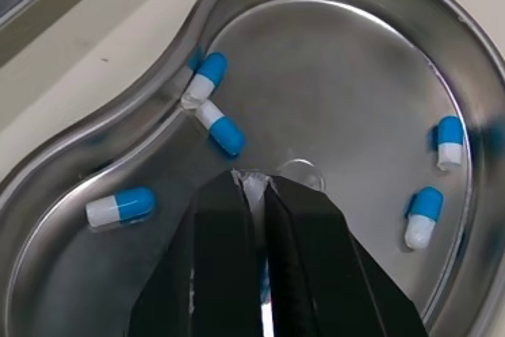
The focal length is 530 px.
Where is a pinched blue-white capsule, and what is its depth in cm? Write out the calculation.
Location: (206, 80)
Opposite edges: (188, 108), (222, 54)
Size in the image = √((222 − 188)² + (108 − 54)²) = 64 px
Real size ≈ 2.1 cm
Distance = focal length × real size ÷ size in the image = 530 × 2.1 ÷ 64 = 17.4 cm
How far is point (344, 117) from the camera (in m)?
0.184
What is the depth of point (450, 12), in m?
0.185
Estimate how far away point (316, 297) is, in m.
0.066
